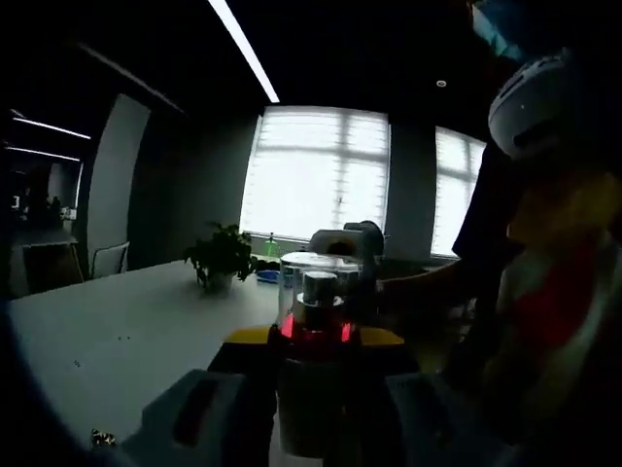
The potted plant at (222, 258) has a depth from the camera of 0.908 meters.
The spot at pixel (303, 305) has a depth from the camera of 0.091 meters.
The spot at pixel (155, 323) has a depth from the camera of 0.499 meters.
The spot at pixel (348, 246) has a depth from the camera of 0.205 meters.
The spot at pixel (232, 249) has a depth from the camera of 0.944 meters.
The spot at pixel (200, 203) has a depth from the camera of 2.546 meters.
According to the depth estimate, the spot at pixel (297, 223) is 2.536 meters from the camera.
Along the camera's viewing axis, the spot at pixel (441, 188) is 2.265 meters out.
